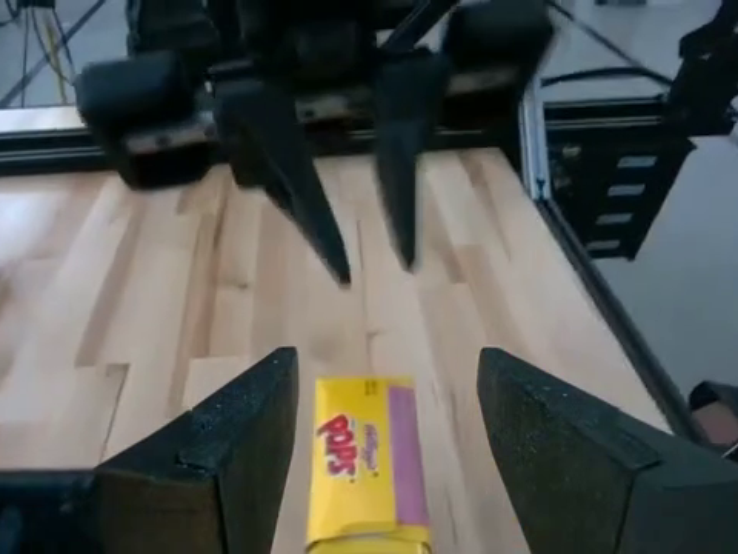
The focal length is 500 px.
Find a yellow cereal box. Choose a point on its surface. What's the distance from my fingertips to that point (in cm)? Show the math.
Where the fingertips would meet: at (390, 368), depth ≈ 11.0 cm
Yellow cereal box: at (368, 513), depth ≈ 16.3 cm
Ahead = object depth - fingertip depth = 16.3 - 11.0 = 5.3 cm
Right of the fingertips ≈ -0.2 cm
Down from the fingertips ≈ 5.7 cm
Distance = √(ahead² + right² + down²) = √(5.3² + (-0.2)² + 5.7²) = 7.8 cm
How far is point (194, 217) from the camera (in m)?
0.50
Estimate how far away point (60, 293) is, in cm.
42.0
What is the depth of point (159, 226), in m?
0.49
